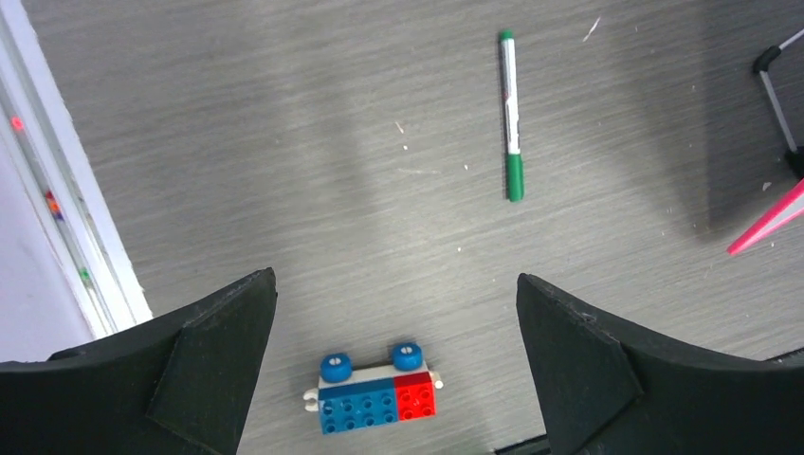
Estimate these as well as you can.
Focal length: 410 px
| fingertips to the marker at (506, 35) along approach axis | 0.258 m |
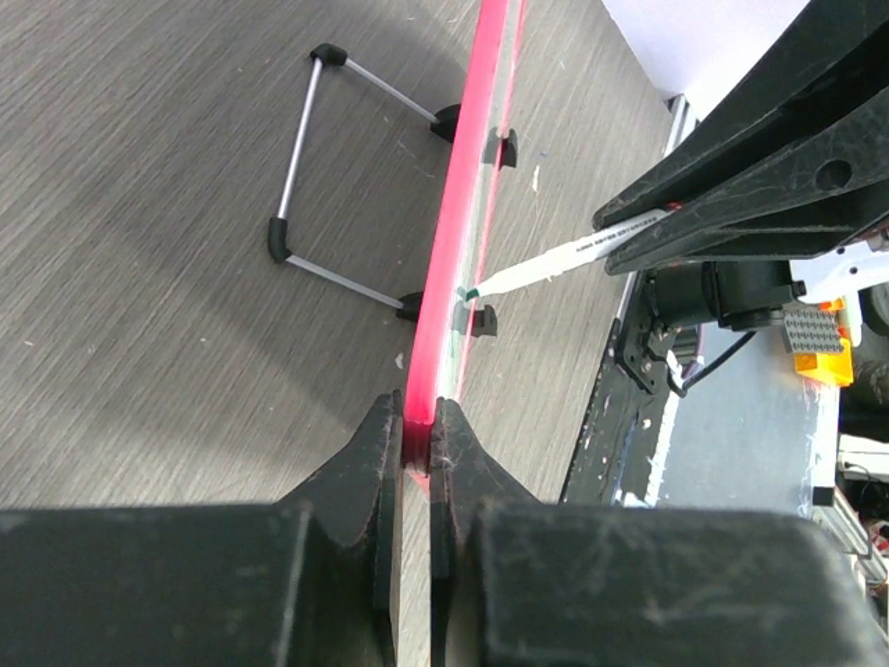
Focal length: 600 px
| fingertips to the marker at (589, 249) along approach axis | 0.083 m |
